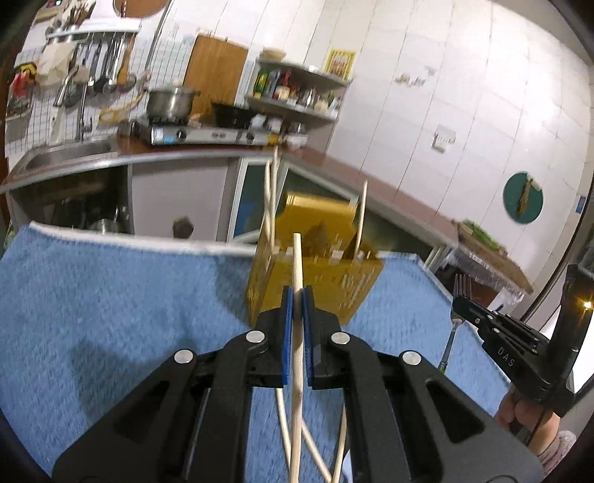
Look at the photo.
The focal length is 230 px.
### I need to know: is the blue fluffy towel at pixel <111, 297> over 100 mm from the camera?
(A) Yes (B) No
A

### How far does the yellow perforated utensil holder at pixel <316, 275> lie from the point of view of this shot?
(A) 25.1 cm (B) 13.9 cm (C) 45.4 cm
A

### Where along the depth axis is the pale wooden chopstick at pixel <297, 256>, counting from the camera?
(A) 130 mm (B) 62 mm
A

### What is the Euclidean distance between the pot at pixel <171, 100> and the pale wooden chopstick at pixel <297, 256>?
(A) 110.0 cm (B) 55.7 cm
A

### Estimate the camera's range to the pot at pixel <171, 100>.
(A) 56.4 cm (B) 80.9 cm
B

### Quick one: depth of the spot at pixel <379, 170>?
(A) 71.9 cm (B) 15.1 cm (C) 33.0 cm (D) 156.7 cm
D

